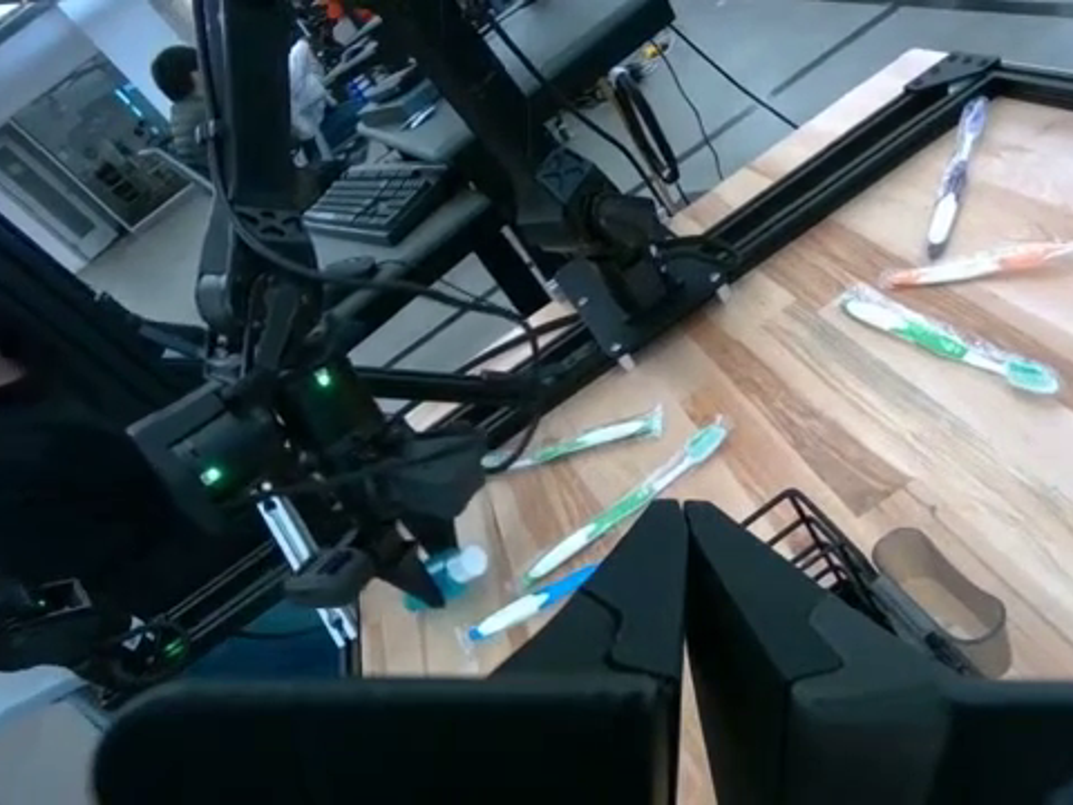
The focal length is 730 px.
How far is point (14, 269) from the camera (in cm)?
48.3
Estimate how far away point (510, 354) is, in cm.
76.9
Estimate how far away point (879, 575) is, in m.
0.299
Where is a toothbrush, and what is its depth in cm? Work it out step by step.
Pixel: (709, 437)
Endpoints: (527, 585), (726, 425)
Size in pixels = √((726 − 527)² + (585 − 425)²) = 255 px
Actual size ≈ 18.6 cm
Distance = focal length × actual size / size in pixels = 730 × 18.6 / 255 = 53.2 cm
